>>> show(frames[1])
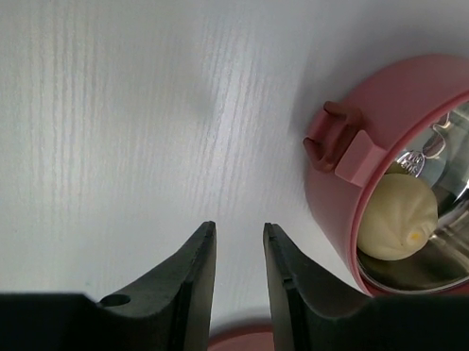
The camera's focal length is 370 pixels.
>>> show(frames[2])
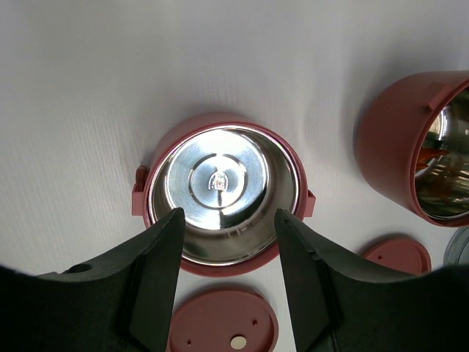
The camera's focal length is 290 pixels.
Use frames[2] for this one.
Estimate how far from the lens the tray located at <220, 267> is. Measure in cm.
27.0 centimeters
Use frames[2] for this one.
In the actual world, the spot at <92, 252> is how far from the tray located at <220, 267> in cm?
13.9 centimeters
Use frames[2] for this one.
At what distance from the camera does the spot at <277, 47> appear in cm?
27.2 centimeters
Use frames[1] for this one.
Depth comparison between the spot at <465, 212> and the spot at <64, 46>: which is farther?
the spot at <465, 212>
